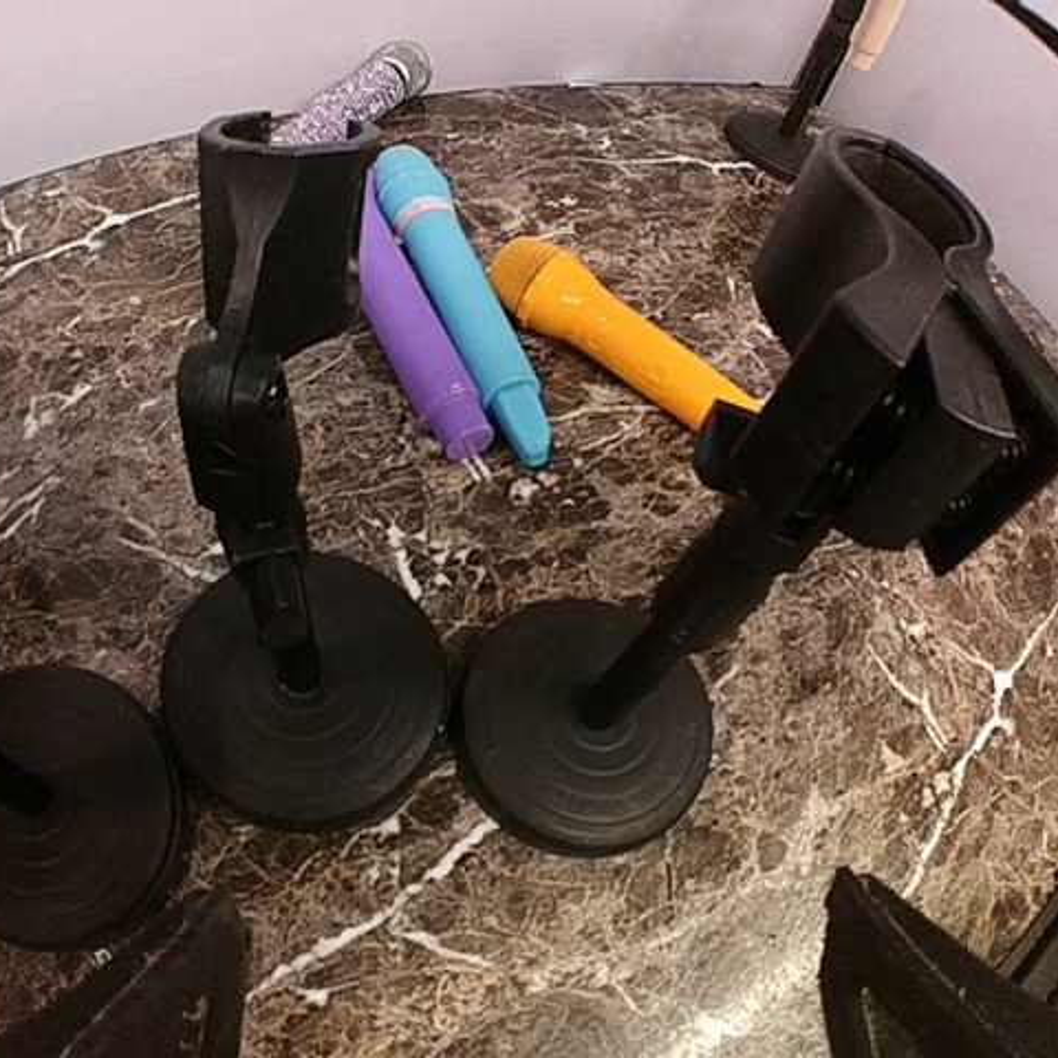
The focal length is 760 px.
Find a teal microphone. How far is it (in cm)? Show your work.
Pixel: (415, 197)
Opposite edges: (443, 318), (493, 293)
Size in pixels = √((493 − 443)² + (318 − 293)²) = 56 px
True size ≈ 2.9 cm
Depth = focal length × true size / size in pixels = 760 × 2.9 / 56 = 39.4 cm
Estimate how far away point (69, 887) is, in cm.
21.3
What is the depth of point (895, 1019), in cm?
7.0
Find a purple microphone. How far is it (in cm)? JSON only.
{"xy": [430, 369], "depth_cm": 35.1}
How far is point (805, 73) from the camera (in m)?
0.554
